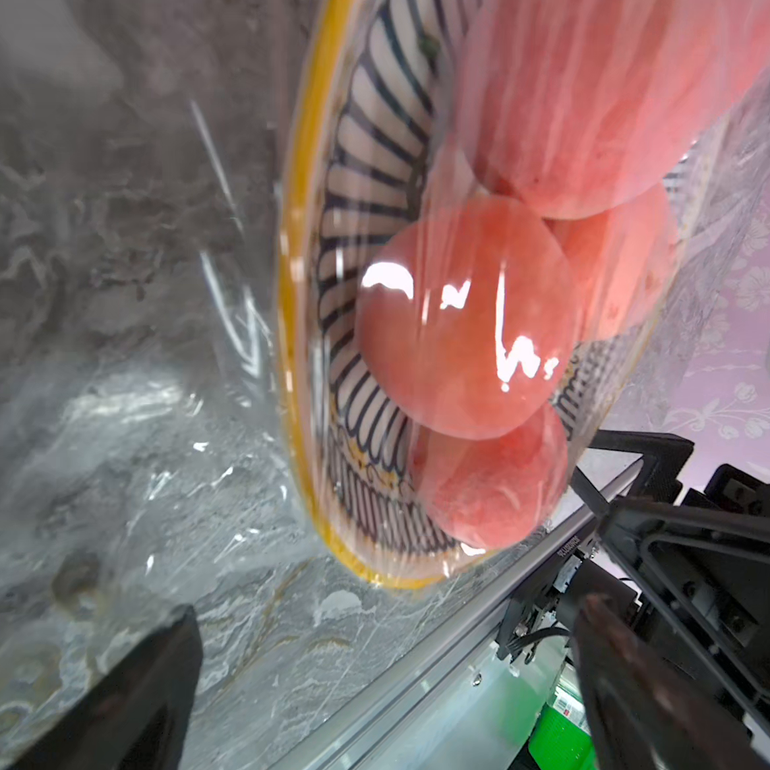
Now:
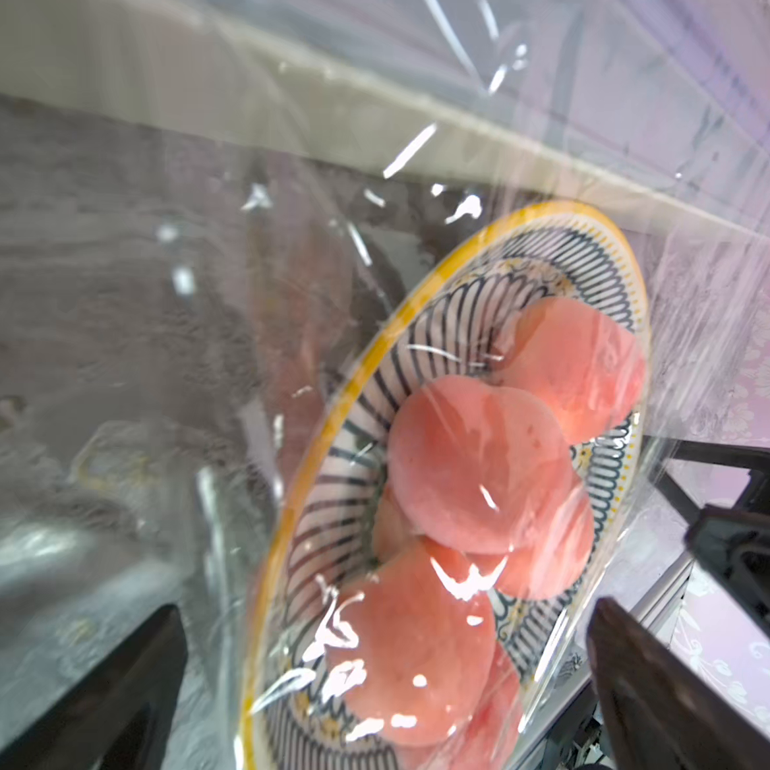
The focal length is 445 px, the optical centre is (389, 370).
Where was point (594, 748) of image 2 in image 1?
[550, 614]
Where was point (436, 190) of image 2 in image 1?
out of view
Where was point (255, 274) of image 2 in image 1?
out of view
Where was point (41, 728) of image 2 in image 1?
on the gripper
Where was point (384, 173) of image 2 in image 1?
out of view
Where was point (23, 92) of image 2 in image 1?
out of view
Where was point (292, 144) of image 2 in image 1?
out of view
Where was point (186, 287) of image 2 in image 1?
out of view
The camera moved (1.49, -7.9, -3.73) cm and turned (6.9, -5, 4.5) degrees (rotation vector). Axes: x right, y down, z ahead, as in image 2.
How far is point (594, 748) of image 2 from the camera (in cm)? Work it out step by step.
Same point in image 1: (550, 614)
Lens distortion: small, but non-square pixels can throw off triangulation
Depth ≈ 39.5 cm
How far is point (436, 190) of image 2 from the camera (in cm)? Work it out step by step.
Same point in image 1: out of view, so can't triangulate
Depth ≈ 14.1 cm
